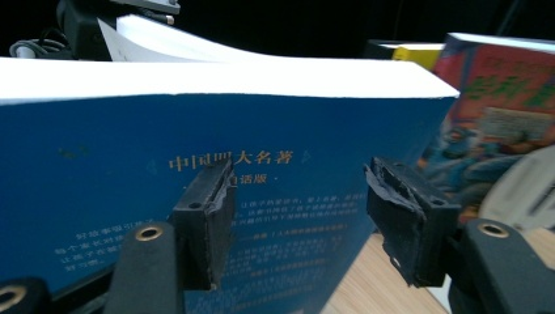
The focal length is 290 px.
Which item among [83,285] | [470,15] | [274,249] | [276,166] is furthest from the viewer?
[470,15]

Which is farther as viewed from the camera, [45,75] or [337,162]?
[337,162]

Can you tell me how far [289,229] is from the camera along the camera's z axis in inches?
6.27

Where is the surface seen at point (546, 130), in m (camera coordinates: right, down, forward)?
(0.260, -0.026, 0.273)

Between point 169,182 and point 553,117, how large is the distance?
33.8 cm

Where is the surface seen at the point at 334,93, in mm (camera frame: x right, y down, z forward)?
(23, -26, 115)

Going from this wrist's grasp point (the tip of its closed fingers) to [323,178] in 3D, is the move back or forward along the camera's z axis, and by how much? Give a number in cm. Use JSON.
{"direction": "forward", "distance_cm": 2.9}

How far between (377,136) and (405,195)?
0.058m

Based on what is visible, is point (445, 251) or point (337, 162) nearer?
point (445, 251)

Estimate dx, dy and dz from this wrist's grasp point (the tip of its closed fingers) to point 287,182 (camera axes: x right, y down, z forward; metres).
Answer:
(-0.004, 0.006, 0.024)

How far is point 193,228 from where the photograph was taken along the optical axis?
0.067 m

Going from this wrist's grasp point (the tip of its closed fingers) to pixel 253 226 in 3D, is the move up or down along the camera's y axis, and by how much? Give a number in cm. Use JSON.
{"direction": "down", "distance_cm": 3.0}

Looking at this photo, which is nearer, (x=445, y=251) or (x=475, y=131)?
(x=445, y=251)

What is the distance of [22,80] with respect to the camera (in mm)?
90

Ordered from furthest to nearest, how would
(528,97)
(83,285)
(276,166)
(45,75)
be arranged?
(528,97) > (276,166) > (45,75) > (83,285)

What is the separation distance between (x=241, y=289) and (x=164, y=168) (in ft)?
0.369

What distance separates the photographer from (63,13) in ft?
0.544

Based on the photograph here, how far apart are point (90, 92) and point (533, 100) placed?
12.92 inches

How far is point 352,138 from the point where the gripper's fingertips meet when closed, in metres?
0.035

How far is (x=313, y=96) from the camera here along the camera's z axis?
11.1 cm

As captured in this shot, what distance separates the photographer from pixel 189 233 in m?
0.068

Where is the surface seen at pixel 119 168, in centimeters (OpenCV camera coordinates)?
(-5.9, 0.4, 10.7)

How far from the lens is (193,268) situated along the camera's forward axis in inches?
2.78

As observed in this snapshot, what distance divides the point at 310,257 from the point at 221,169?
0.372ft

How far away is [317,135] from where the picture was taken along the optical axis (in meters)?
0.124

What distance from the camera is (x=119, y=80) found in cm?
9.7

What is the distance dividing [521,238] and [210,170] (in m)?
0.090
